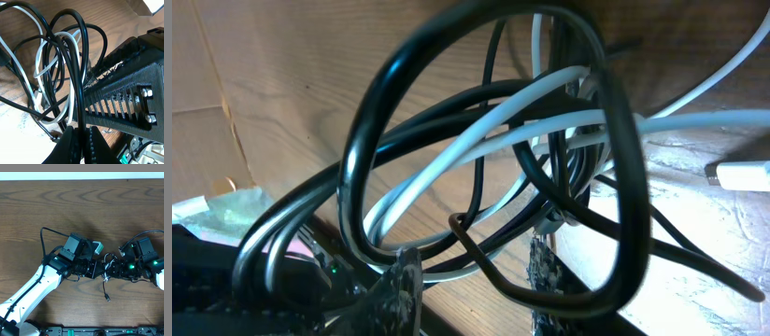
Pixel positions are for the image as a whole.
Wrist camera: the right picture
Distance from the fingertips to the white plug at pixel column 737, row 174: 10.8 cm.
